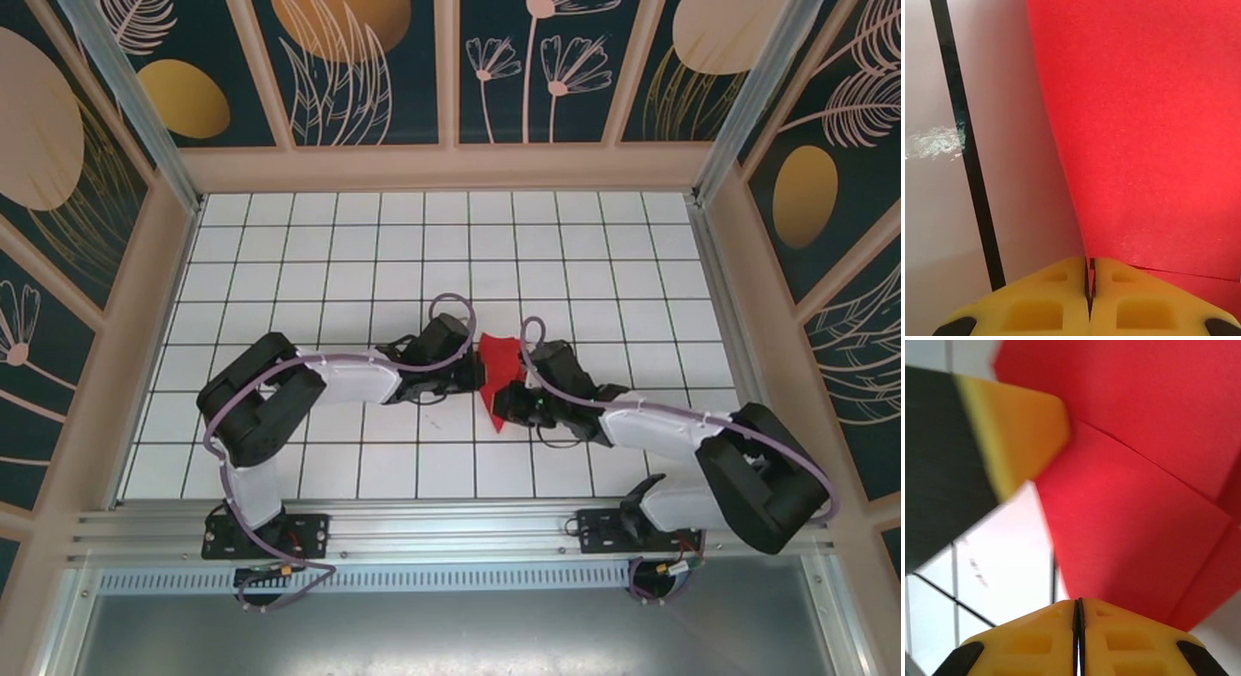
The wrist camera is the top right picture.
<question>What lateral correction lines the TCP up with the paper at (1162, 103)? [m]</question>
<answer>Around 0.025 meters to the right.</answer>
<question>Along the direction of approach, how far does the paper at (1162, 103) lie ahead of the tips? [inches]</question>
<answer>2.0 inches.</answer>
